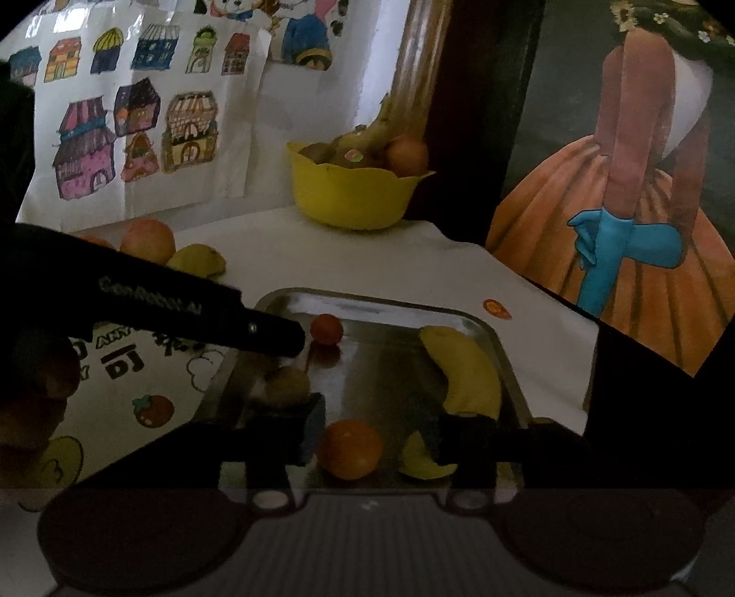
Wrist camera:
Say the depth of the shiny rectangular metal tray at pixel [464, 316]. Give it in cm. -> ~30.4cm
In this image, is the spot at [655, 305] over 100cm away from the camera? Reply YES or NO. -> NO
Which is closer to the camera if you compare the spot at [361, 178] and the yellow banana at pixel [468, 372]? -> the yellow banana at pixel [468, 372]
What's the distance between the spot at [655, 305] and the yellow banana at pixel [468, 372] (cm)? -> ~61.2cm
From where this photo was taken, how far away is the spot at [531, 524] (cm)? -> ~4.5cm
